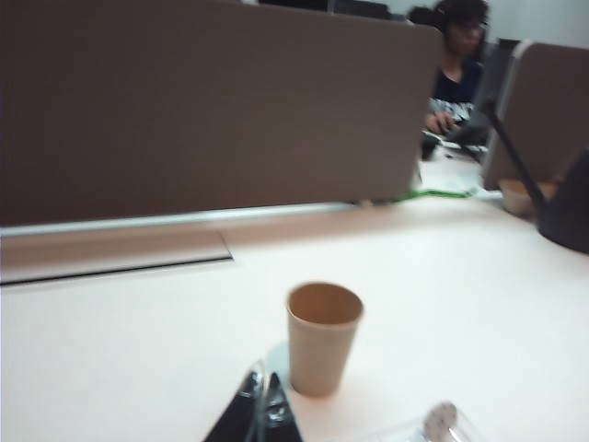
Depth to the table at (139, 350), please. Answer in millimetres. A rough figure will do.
About 436 millimeters from the camera.
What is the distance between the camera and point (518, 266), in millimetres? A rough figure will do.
Depth: 692 millimeters.
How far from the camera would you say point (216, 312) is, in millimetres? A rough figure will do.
It's about 503 millimeters away.
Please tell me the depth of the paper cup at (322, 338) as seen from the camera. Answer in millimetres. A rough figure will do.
The camera is 359 millimeters from the paper cup at (322, 338).
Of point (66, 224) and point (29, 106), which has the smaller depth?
It's point (29, 106).
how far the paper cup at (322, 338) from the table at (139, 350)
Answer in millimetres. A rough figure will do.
Looks like 205 millimeters.
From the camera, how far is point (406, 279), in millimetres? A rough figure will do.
Around 618 millimeters.
